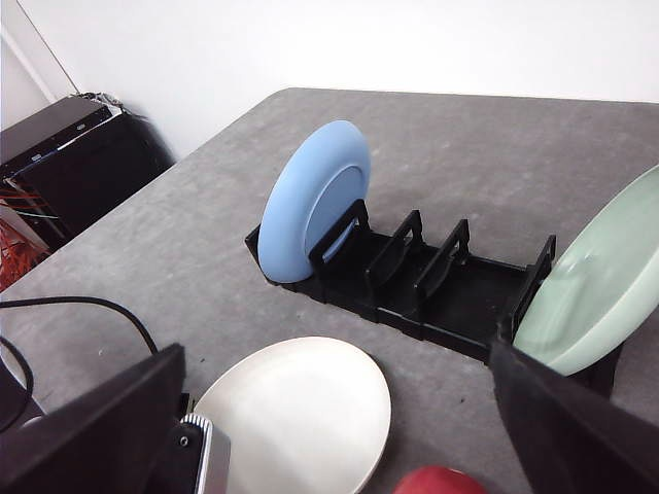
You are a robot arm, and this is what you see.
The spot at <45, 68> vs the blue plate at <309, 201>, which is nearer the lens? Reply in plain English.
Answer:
Looking at the spot at <45, 68> and the blue plate at <309, 201>, the camera sits closer to the blue plate at <309, 201>.
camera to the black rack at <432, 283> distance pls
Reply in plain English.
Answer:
From where the picture was taken, the black rack at <432, 283> is about 18.7 inches away.
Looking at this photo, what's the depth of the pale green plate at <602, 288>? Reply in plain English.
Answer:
The pale green plate at <602, 288> is at a depth of 16.3 inches.
